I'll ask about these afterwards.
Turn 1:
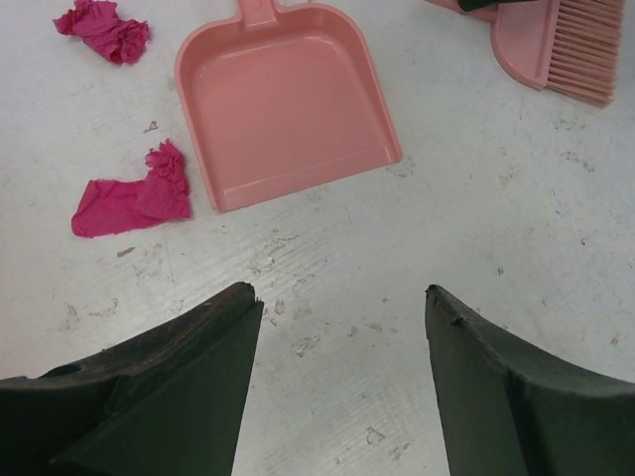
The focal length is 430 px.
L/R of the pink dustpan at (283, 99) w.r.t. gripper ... Left.
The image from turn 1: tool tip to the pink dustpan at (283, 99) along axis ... 21 centimeters.
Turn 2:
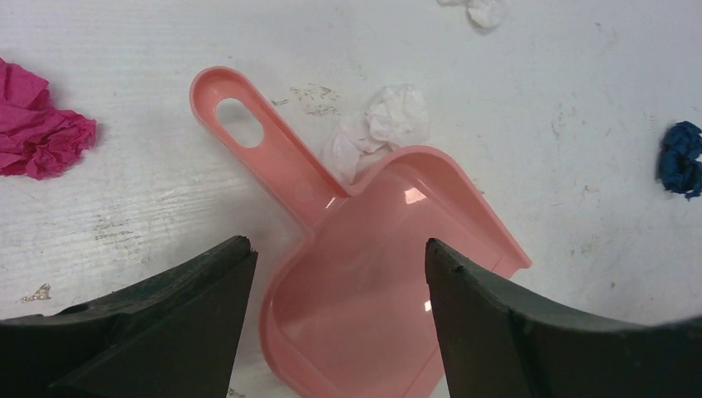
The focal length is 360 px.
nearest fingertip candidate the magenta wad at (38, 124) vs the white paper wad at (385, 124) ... The white paper wad.
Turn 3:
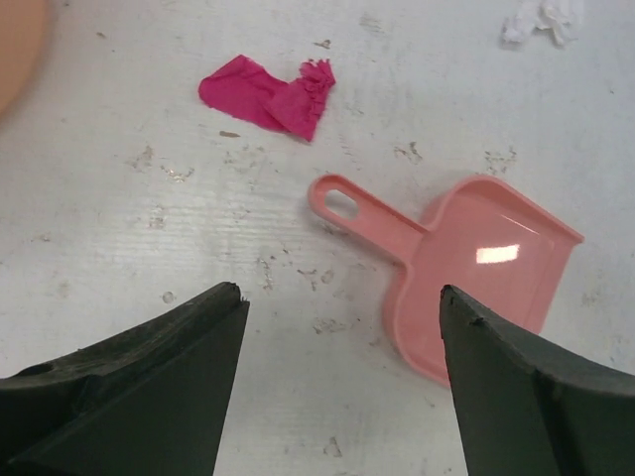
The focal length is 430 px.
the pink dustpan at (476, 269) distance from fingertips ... 19 centimeters.
